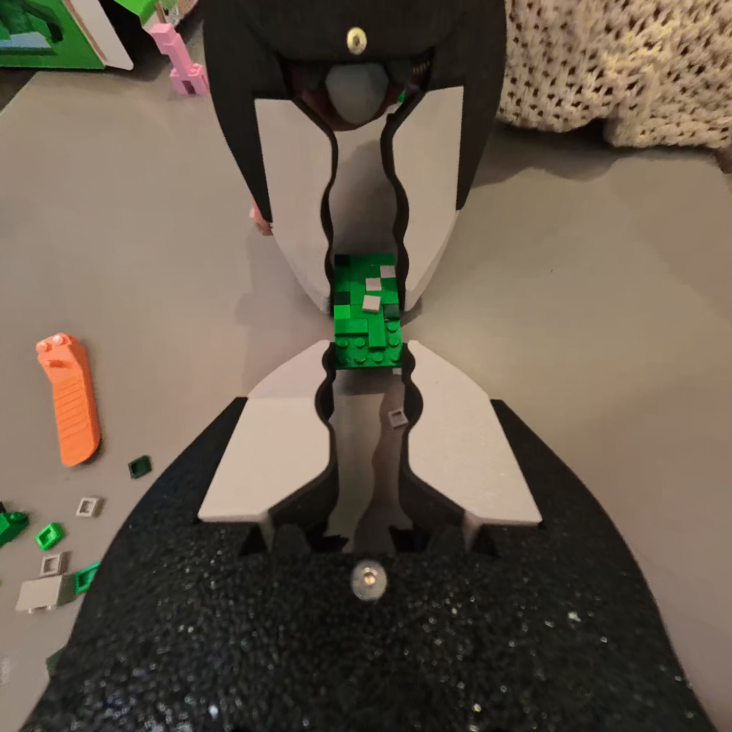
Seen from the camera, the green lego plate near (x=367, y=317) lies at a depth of 15 centimeters.
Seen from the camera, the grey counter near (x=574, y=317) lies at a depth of 17 centimeters.
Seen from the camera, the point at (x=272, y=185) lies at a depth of 12 centimeters.
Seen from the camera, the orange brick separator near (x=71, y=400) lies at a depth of 16 centimeters.
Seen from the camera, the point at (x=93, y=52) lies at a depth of 27 centimeters.
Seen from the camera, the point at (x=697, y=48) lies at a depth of 17 centimeters.
